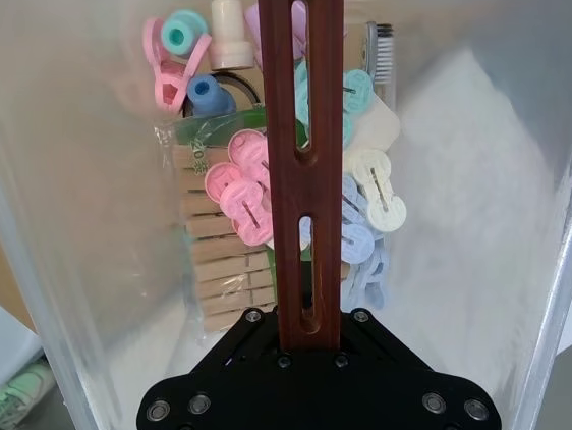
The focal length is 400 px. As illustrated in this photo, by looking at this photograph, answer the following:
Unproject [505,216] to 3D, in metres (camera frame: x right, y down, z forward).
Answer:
(0.197, 0.001, 0.363)

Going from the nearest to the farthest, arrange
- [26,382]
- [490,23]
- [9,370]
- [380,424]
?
[380,424] < [490,23] < [9,370] < [26,382]

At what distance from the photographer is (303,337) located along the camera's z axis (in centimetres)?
12.8

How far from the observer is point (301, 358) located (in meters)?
0.122

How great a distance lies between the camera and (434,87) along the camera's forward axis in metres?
0.332

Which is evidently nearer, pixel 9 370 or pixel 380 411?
pixel 380 411

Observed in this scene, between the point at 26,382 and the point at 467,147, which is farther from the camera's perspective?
the point at 26,382

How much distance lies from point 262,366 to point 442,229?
289mm

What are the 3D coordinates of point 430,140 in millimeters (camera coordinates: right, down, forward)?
(122, -63, 344)

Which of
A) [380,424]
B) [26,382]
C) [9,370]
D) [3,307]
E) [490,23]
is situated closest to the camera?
[380,424]

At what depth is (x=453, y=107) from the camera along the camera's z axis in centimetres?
33.5

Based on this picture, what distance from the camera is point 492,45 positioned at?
0.322 meters

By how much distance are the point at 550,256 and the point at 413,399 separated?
335 mm

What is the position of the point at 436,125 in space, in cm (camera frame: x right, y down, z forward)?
(12.6, -7.5, 34.0)

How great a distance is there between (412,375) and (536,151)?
308 millimetres

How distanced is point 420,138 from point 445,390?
268mm

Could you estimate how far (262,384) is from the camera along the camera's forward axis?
11.3 cm

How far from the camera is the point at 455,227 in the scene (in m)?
0.365

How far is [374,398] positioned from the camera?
4.26 inches

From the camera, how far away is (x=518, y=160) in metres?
0.349

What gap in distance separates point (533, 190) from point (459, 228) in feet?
0.233
